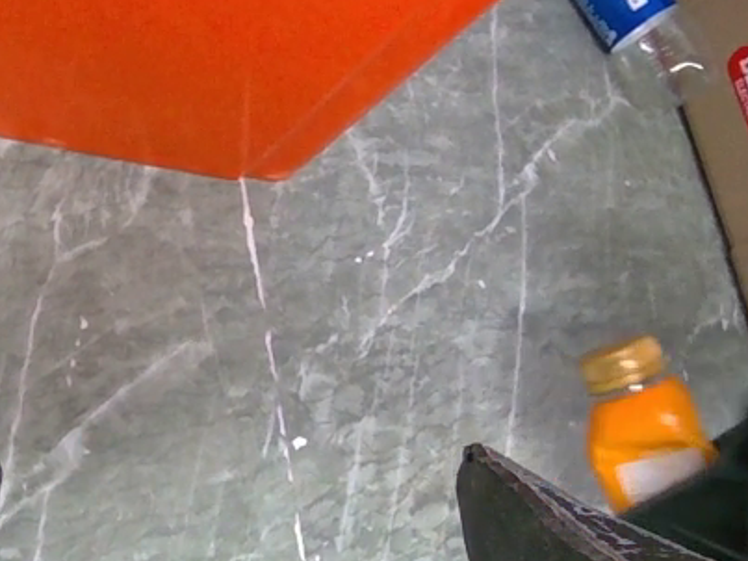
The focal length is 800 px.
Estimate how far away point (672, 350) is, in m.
0.582
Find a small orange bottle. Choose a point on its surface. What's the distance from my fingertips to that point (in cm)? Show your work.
Where the fingertips would meet: at (224, 458), depth ≈ 14.9 cm
Small orange bottle: at (650, 450), depth ≈ 39.4 cm
Forward = object depth - fingertip depth = 39.4 - 14.9 = 24.5 cm
Right of the fingertips ≈ 20.0 cm
Down from the fingertips ≈ 2.5 cm
Total distance = √(forward² + right² + down²) = √(24.5² + 20.0² + 2.5²) = 31.7 cm
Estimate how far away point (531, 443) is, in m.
0.499
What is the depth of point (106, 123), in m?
0.385
